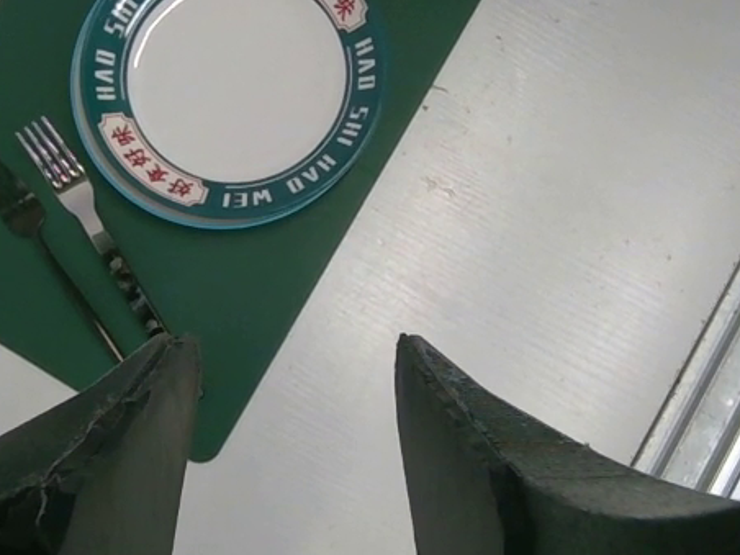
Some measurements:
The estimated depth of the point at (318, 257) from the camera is 47.0 cm.
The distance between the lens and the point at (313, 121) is 47.0 cm.
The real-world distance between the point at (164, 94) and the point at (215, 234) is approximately 10.1 cm.
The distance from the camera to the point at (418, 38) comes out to 49.1 cm.
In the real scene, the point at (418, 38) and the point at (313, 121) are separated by 9.6 cm, point to point.
